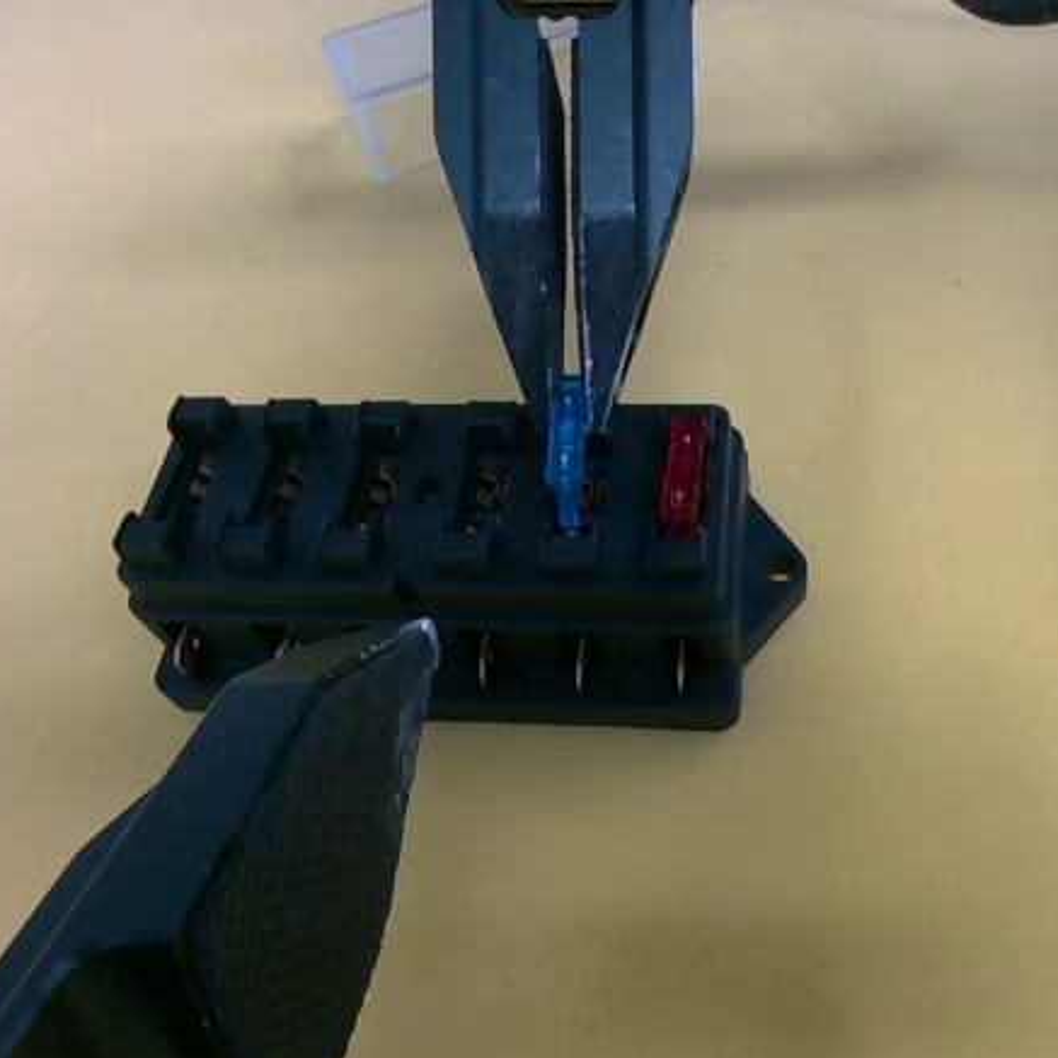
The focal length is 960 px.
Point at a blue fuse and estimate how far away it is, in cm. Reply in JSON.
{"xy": [570, 405], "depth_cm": 14.2}
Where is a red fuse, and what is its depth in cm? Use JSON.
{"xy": [688, 434], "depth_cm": 14.4}
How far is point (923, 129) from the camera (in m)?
0.239
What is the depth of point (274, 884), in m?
0.065
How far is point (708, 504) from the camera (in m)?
0.141
